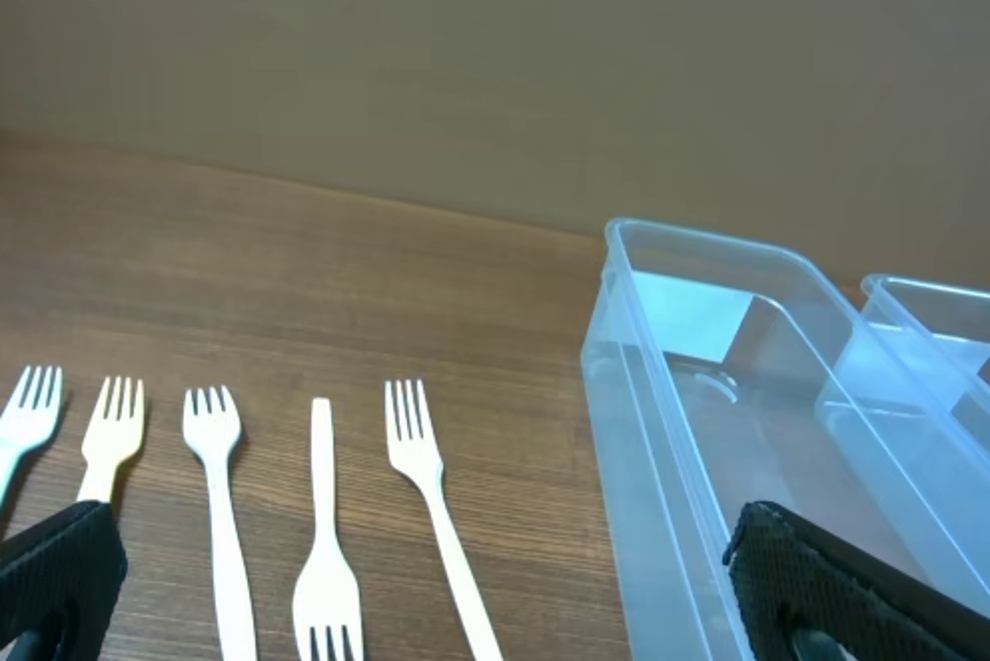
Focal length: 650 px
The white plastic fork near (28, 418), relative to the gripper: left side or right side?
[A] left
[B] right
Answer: [A]
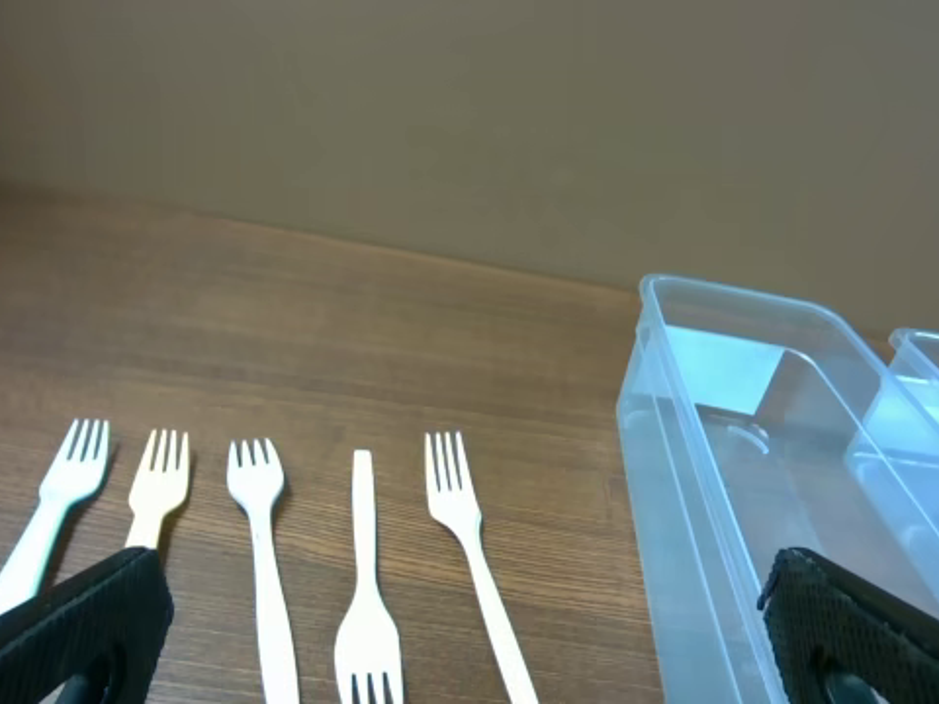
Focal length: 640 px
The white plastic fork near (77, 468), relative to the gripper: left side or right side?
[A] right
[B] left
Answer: [B]
